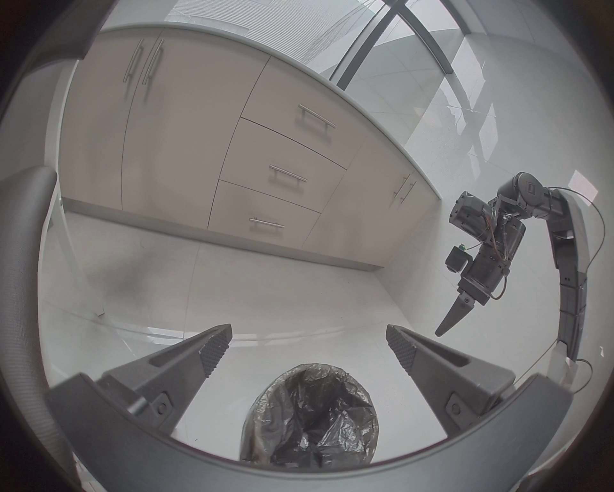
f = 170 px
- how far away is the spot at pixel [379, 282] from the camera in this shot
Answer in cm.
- 125.8 centimetres
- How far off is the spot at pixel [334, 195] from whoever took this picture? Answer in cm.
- 70.9 centimetres
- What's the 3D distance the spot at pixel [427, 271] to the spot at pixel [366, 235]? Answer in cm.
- 51.9 centimetres
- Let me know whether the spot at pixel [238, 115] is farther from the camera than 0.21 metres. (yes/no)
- yes
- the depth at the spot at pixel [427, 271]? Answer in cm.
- 96.5 centimetres
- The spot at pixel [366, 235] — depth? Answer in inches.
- 37.2 inches
